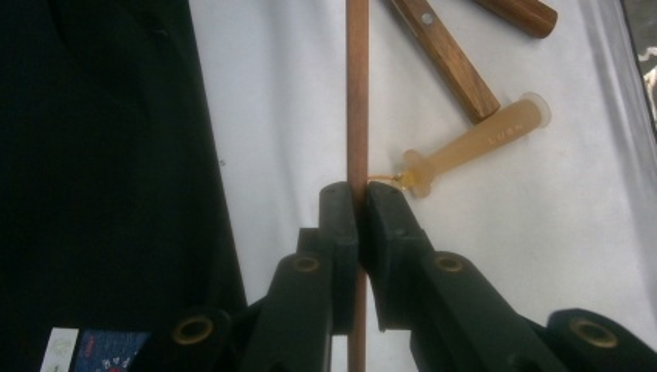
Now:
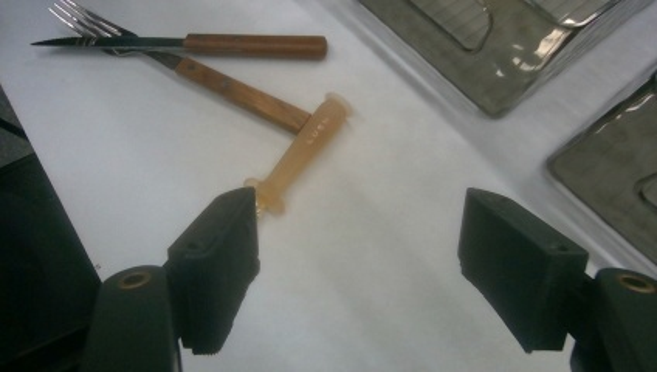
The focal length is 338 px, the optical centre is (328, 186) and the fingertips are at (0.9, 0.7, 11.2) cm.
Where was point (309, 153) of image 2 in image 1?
[483, 150]
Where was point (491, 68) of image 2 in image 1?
out of view
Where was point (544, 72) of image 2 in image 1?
out of view
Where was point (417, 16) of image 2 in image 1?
out of view
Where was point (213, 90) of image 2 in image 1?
[408, 19]
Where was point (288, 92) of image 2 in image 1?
[484, 62]
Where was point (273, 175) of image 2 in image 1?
[435, 157]
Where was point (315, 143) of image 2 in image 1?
[495, 144]
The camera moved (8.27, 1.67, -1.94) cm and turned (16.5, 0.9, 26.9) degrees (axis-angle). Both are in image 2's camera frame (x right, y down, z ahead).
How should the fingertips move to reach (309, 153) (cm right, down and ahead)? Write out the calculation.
Match in image 1: (483, 150)
Lens distortion: small
Corrected for the turn = (483, 150) rotated by (-16.5, -0.9, -26.9) degrees = (464, 180)
Shift in x = 464 - 309 = 155 px
Pixels from centre = 464 - 328 = 136 px
Depth = (focal length * move right - pixels from centre * move ahead) / shift = (338 * 8.27 - 136 * (-1.94)) / 155 = (2795.26 - (-263.84)) / 155 = 3059.1 / 155 = 19.7 cm
Right of the camera = (x - centre x) * depth / focal length = (309 - 328) * 19.7 / 338 = -1.1 cm
Down from the camera = (y - centre y) * depth / focal length = (153 - 186) * 19.7 / 338 = -1.9 cm
Offset = (right, down, depth) - fingertips = (-1.1, -1.9, 19.7) - (0.9, 0.7, 11.2) = (-2.0, -2.6, 8.5) cm
Would the fingertips close on that exact spot? no
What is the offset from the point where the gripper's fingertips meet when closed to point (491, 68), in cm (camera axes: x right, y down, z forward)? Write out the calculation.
Match in image 1: out of view, so can't triangulate
Depth by eye ~ 19.1 cm
Right of the camera = (x - centre x) * depth / focal length = (491 - 328) * 19.1 / 338 = 9.2 cm
Down from the camera = (y - centre y) * depth / focal length = (68 - 186) * 19.1 / 338 = -6.7 cm
Offset = (right, down, depth) - fingertips = (9.2, -6.7, 19.1) - (0.9, 0.7, 11.2) = (8.3, -7.4, 7.9) cm
Would the fingertips close on that exact spot? no
